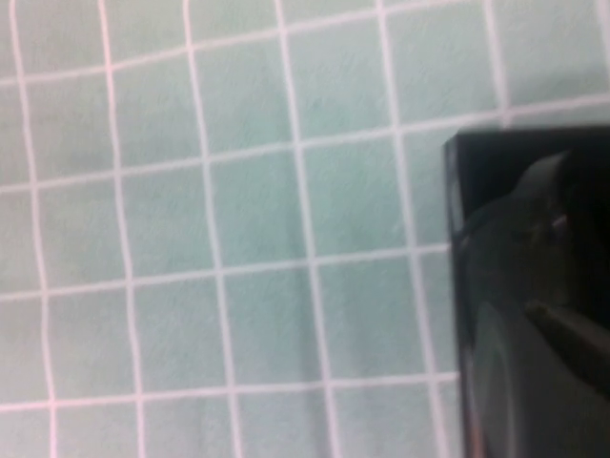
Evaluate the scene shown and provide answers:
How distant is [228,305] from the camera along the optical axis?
235mm

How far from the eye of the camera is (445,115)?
8.67 inches

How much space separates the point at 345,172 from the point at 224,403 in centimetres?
10.4

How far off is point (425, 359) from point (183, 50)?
160 mm

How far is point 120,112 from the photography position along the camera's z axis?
0.821 ft

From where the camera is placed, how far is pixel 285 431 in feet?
0.741

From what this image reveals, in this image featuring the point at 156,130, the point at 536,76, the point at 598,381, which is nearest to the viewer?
the point at 598,381

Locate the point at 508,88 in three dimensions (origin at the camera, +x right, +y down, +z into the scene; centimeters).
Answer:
(7.6, -5.7, 21.6)

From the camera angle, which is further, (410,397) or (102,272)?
(102,272)

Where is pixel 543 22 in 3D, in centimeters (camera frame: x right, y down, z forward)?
(8.9, -8.1, 21.5)

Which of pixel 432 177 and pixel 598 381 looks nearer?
pixel 598 381

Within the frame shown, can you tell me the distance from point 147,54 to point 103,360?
0.429 ft

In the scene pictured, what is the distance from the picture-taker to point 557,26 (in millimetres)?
214

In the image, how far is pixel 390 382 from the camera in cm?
21.9

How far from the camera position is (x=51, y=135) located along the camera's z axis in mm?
257

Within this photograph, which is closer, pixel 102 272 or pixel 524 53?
pixel 524 53

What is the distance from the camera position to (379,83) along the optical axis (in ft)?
0.742

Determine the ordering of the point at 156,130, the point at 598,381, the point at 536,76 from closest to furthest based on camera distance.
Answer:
1. the point at 598,381
2. the point at 536,76
3. the point at 156,130

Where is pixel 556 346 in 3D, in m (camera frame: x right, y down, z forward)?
(0.038, 0.016, 0.088)

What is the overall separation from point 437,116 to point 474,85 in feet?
0.058

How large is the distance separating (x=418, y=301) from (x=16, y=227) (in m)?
0.177

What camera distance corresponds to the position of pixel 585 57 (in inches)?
8.32

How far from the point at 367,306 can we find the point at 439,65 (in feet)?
0.316
